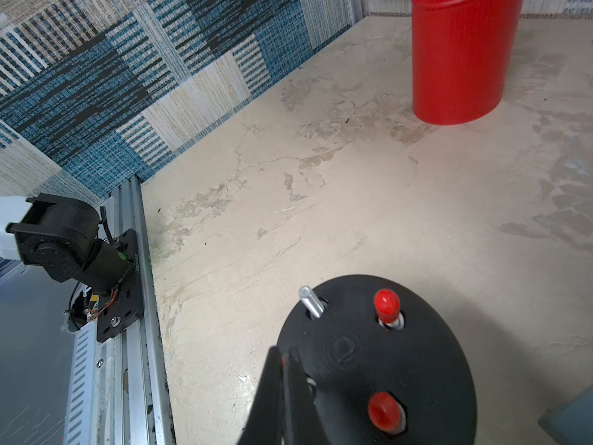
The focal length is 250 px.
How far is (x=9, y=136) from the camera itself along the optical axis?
0.48 m

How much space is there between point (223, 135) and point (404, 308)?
21.40 inches

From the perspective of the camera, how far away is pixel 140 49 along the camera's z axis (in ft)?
1.71

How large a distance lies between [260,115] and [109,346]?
1.578ft

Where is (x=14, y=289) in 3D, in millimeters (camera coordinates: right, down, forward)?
(-608, 134, 518)

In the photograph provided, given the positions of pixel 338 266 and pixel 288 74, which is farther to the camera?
pixel 288 74

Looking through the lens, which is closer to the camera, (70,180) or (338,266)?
(338,266)

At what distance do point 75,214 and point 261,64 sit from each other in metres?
0.54

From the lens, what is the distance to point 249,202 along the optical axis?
1.340ft

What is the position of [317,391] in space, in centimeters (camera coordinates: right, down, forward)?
(1.0, 7.7, 12.6)

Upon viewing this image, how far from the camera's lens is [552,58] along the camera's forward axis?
355mm

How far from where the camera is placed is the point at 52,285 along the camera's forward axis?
0.47 metres

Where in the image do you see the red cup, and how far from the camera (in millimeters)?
(461, 63), 294 millimeters

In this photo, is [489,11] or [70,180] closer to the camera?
[489,11]

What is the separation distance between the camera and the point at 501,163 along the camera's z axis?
0.961 ft

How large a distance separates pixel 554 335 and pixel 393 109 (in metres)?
0.33

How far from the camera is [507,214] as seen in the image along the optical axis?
10.20 inches

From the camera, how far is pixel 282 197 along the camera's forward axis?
38.7cm
